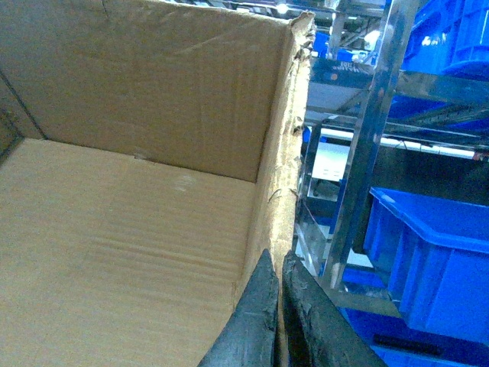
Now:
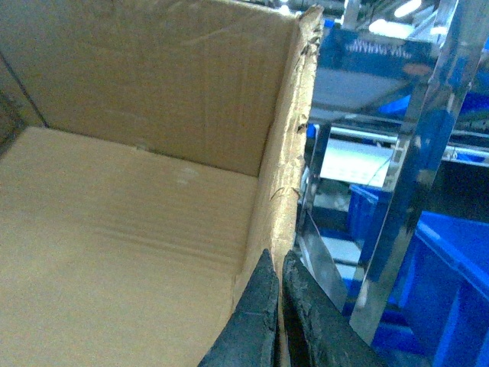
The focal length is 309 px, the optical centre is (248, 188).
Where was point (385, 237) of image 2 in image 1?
[350, 195]
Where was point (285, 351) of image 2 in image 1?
on the gripper
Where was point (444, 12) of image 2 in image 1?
[377, 46]
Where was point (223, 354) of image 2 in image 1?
on the gripper
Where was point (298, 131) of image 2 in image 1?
moved
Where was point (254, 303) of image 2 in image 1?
on the gripper
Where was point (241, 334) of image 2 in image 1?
on the gripper
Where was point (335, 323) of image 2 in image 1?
on the gripper
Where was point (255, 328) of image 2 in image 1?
on the gripper
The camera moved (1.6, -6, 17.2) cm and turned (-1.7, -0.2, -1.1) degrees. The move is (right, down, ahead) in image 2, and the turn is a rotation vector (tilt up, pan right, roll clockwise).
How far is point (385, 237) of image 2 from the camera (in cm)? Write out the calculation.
Match in image 1: (350, 195)
Lens distortion: small
Without the rotation = (350, 195) rotated by (1.7, 0.2, 1.1) degrees = (351, 188)
Shift in y = 188 - 237 = -49 px
Pixels from centre = 188 - 188 = 0 px
Depth = (focal length · move down - pixels from centre · move ahead) / shift = (309 · (-6) - 0 · 17.2) / (-49) = (-1854 - 0) / (-49) = -1854 / (-49) = 37.8 cm
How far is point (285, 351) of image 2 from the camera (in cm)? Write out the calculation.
Match in image 1: it moves with the camera, so can't triangulate
Depth ≈ 8.8 cm
